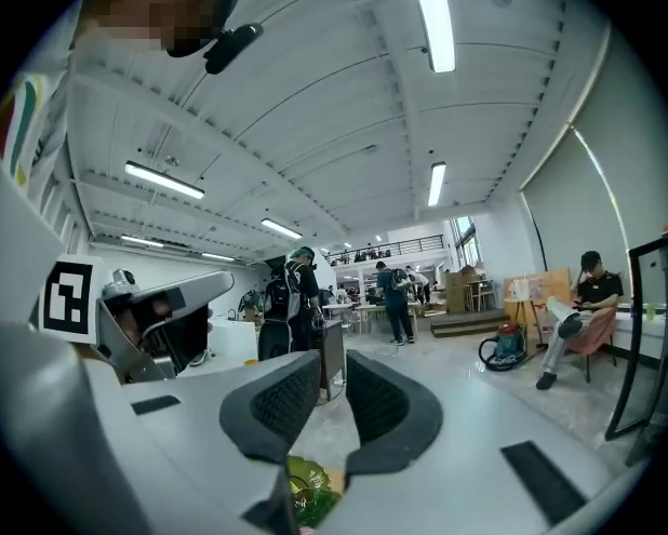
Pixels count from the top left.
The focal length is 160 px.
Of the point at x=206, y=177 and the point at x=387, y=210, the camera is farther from the point at x=387, y=210.
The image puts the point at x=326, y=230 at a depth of 14.6 ft.
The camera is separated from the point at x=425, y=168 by 6.9 ft.
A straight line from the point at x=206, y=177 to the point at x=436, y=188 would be 11.5 ft long.
